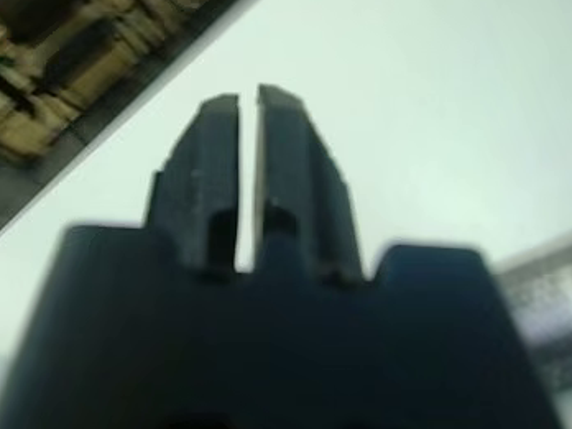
point [48, 53] distance from lens (meters): 2.44
point [421, 216] depth (meters): 0.32
point [40, 94] depth (meters): 2.34
range to point [30, 97] (meters): 2.47
point [9, 92] z distance from camera (meters): 2.38
